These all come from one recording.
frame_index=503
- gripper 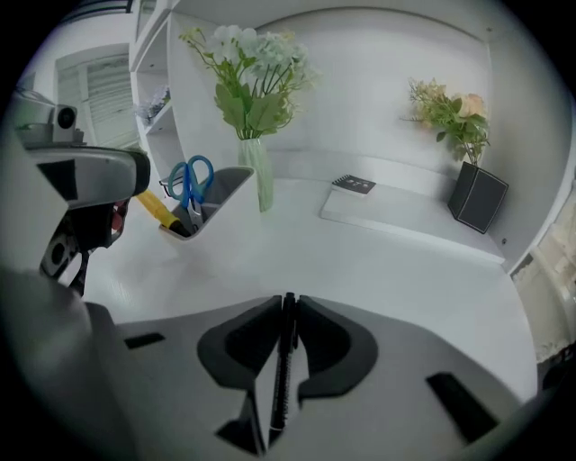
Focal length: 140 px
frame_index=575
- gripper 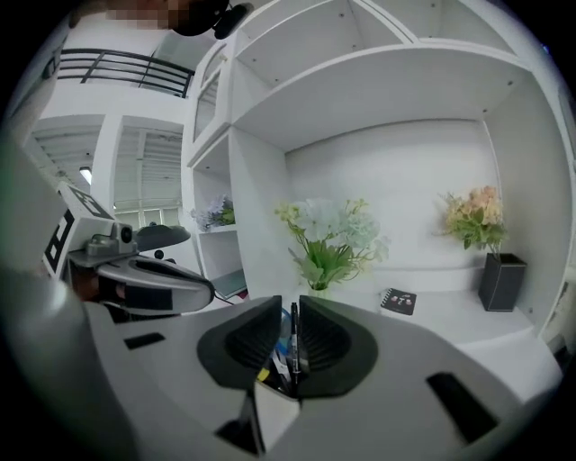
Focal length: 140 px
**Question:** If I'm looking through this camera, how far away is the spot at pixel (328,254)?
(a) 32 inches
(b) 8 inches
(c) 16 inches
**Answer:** (b) 8 inches

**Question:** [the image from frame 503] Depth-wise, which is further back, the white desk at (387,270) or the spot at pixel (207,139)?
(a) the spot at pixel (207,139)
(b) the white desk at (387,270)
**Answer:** (a) the spot at pixel (207,139)

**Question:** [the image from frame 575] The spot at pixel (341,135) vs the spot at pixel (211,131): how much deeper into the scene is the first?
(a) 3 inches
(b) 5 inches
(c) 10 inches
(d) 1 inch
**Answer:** (a) 3 inches

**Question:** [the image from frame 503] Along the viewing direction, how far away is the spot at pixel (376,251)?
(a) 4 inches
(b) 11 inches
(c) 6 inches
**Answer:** (c) 6 inches

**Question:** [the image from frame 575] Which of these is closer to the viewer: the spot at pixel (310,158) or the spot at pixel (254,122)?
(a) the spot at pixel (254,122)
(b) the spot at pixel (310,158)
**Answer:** (a) the spot at pixel (254,122)

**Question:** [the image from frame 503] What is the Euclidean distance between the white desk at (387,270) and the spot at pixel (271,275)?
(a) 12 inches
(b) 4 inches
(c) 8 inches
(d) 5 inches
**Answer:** (d) 5 inches

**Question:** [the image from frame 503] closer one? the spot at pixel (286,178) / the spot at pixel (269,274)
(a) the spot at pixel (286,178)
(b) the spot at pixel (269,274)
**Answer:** (b) the spot at pixel (269,274)

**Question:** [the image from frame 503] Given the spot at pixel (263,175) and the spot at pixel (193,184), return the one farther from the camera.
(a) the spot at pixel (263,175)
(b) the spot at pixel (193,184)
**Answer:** (a) the spot at pixel (263,175)

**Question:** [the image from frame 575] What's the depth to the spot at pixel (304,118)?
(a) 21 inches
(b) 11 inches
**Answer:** (b) 11 inches

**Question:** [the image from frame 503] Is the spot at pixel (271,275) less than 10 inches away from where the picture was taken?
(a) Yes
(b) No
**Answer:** (a) Yes

